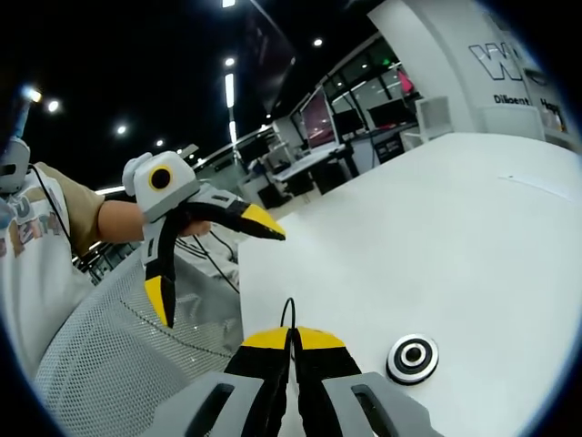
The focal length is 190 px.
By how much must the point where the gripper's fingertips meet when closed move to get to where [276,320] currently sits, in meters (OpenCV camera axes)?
(-0.025, 0.054, 0.104)

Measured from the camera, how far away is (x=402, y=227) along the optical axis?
0.28m

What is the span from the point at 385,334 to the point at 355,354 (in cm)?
3.4

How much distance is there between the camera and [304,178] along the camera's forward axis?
3.21 metres

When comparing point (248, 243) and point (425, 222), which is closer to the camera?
point (425, 222)

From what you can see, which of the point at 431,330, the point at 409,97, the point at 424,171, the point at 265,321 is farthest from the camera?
the point at 409,97

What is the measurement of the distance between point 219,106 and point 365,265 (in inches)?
154.25

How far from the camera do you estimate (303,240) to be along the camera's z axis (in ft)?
1.29

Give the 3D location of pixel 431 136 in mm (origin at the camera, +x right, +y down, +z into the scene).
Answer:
(1229, -846, 1224)

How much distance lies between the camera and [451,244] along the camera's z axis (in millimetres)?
188

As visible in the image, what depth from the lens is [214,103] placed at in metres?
2.73

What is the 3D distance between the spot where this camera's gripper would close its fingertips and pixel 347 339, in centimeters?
7.7

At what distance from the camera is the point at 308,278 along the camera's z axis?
0.28 meters

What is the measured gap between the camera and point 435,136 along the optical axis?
122.2 cm

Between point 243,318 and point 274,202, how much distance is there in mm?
3517

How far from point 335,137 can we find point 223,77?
9.156 feet

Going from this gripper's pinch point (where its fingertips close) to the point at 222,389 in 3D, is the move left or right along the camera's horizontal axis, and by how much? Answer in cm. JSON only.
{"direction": "left", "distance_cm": 2.8}

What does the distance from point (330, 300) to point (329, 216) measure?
25.3 cm

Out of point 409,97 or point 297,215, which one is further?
point 409,97

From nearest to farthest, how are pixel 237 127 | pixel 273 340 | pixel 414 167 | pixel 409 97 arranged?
pixel 273 340
pixel 414 167
pixel 409 97
pixel 237 127

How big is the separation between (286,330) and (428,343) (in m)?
0.11

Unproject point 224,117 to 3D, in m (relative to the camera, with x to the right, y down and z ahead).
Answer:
(-1.494, -2.449, 3.441)

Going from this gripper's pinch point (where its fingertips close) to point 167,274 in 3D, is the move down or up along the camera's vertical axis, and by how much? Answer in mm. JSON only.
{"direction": "up", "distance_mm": 20}

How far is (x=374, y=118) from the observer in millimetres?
2616

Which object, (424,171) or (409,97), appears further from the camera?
(409,97)

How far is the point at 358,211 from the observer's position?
39.2 cm

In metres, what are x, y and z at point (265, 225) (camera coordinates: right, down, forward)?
(-0.025, -0.005, 0.175)
